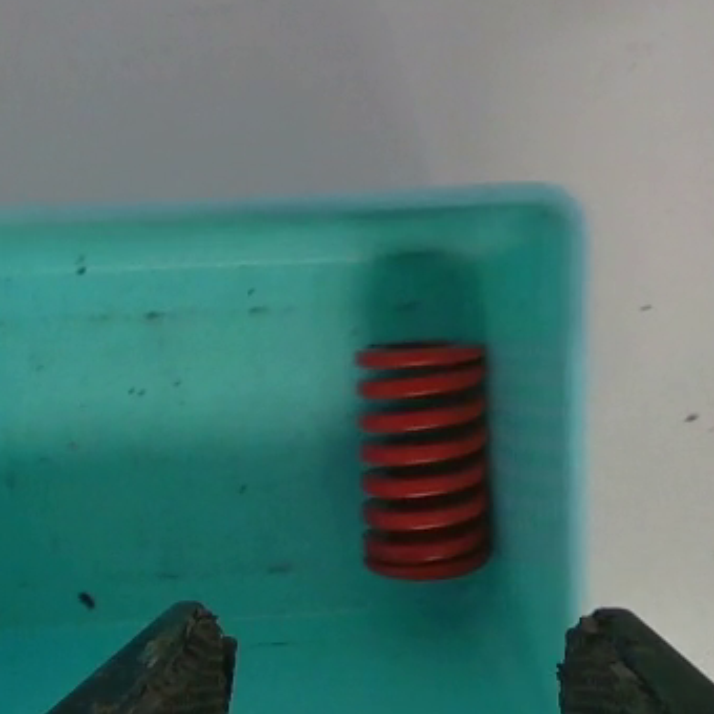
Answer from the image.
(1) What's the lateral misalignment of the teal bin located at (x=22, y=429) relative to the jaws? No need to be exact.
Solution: Left 9 centimeters.
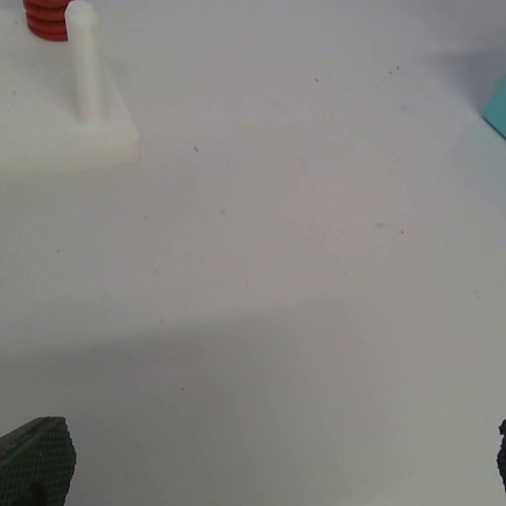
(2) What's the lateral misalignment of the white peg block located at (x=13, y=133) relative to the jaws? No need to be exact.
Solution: Left 13 centimeters.
